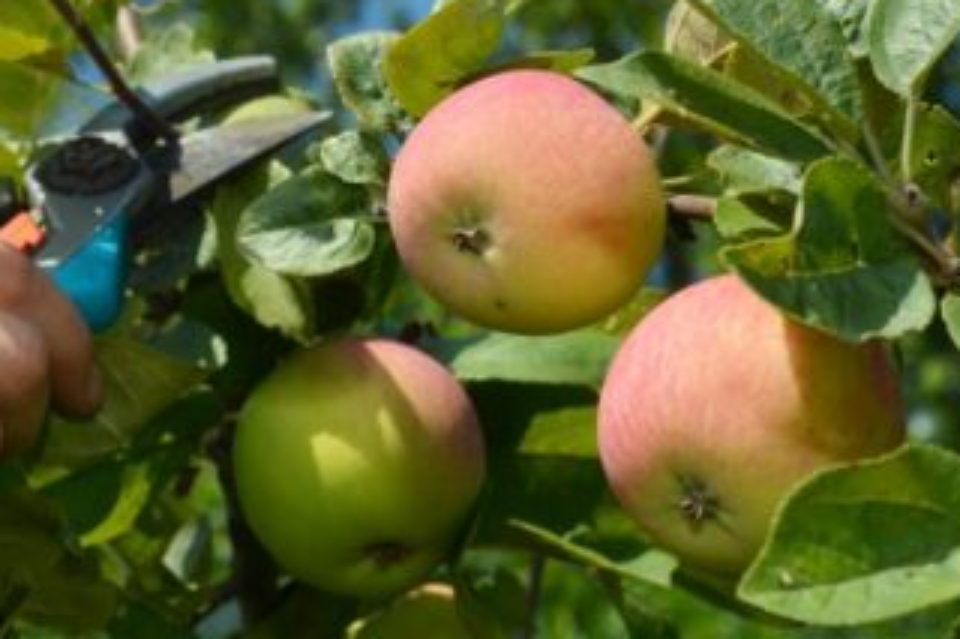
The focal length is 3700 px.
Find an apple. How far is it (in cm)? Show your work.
Position in the image: (733, 418)
Edges: (610, 481), (880, 346)
Apparent span = sqrt((880 - 610)**2 + (481 - 346)**2) = 302 px
Physical span ~ 7.2 cm
Depth = focal length * physical span / apparent span = 3700 * 7.2 / 302 = 88.2 cm
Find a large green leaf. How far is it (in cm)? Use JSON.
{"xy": [751, 10], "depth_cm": 86.6}
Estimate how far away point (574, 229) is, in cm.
92.3
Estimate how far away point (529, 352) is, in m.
1.053
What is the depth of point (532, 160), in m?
0.923
